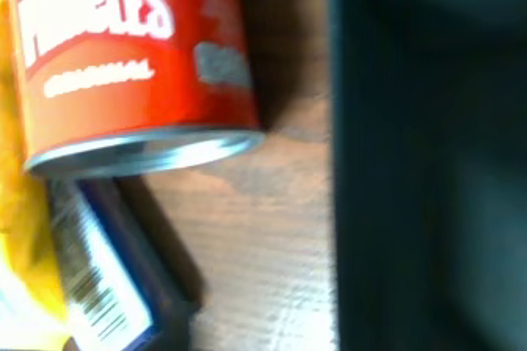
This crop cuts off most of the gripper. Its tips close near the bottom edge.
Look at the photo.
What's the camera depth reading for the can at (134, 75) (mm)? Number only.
123

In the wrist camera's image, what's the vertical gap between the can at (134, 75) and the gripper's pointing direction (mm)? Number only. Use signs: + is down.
-37

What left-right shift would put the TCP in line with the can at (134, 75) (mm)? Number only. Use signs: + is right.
-42

